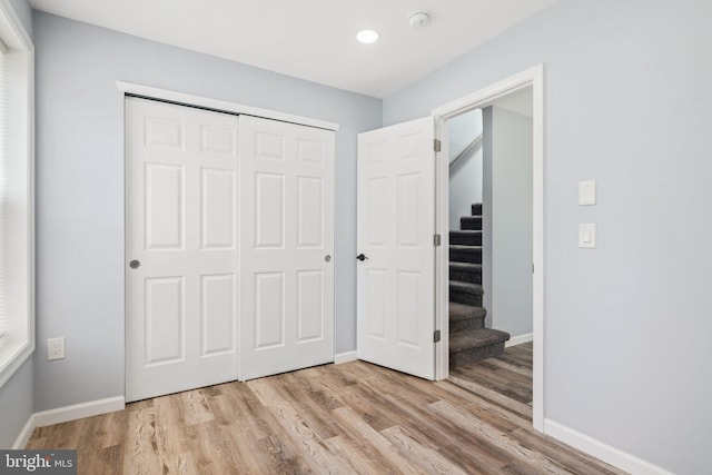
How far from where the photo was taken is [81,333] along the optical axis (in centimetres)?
220

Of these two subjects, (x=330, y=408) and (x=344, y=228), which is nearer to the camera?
(x=330, y=408)

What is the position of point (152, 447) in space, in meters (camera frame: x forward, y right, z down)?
(1.89, -1.06, 1.10)

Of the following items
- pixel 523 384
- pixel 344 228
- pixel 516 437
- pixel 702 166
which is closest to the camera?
pixel 702 166

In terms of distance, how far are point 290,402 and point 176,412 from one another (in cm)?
71

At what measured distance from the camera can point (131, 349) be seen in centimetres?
238

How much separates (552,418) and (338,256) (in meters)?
1.93

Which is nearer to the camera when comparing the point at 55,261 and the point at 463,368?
the point at 55,261

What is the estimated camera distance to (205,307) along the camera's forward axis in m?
2.64

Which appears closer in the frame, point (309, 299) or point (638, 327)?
point (638, 327)

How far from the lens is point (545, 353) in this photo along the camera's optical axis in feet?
6.74

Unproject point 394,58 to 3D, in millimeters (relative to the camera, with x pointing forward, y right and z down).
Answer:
(2686, 286, -1336)

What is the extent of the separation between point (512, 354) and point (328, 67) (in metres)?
3.03

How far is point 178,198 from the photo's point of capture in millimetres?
2529

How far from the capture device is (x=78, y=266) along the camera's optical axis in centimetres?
219

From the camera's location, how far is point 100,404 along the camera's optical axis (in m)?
2.24

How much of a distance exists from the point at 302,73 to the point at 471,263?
2.66 metres

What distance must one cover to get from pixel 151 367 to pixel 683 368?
295cm

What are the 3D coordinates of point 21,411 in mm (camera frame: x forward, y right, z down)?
(1874, -1740, 903)

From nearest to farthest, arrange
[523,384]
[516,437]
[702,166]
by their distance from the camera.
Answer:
[702,166] → [516,437] → [523,384]

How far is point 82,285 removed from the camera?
221 cm

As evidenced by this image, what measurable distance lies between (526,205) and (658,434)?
261cm

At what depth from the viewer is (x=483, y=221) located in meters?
3.68
